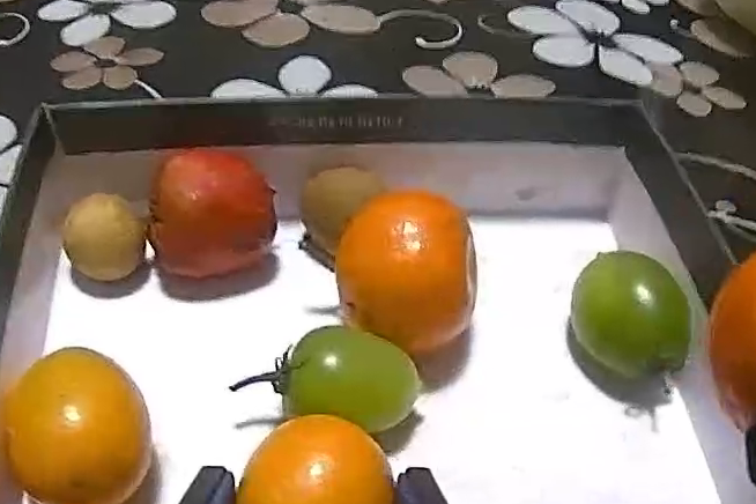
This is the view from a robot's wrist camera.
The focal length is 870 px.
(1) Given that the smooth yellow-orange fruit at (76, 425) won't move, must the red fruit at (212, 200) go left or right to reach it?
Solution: left
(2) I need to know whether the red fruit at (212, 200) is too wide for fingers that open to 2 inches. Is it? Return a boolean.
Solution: false
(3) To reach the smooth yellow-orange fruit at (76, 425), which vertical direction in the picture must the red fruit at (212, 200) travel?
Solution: down
